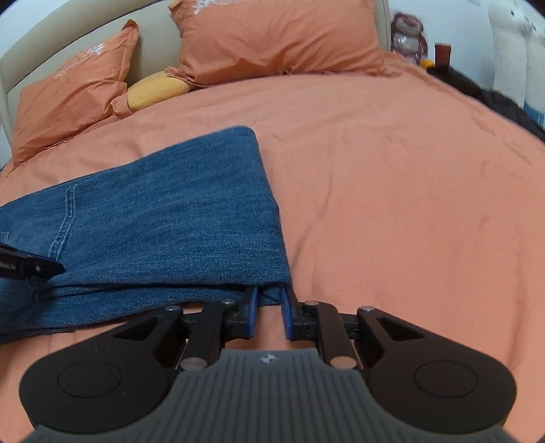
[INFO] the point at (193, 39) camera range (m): 0.572
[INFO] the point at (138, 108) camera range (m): 0.611
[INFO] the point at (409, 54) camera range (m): 0.834
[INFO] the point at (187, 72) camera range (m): 0.622
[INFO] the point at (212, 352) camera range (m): 0.062
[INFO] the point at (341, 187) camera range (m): 0.261
